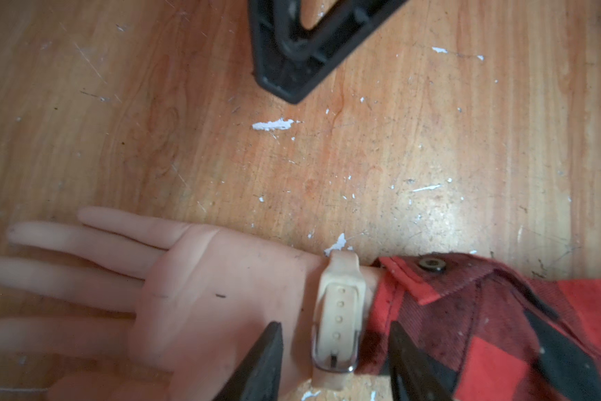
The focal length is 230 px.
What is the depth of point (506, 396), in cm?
10.1
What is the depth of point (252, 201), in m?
0.156
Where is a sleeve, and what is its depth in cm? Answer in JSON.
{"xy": [501, 342], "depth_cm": 10.3}
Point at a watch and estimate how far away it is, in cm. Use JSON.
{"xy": [337, 320], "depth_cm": 10.2}
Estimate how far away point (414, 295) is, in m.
0.102
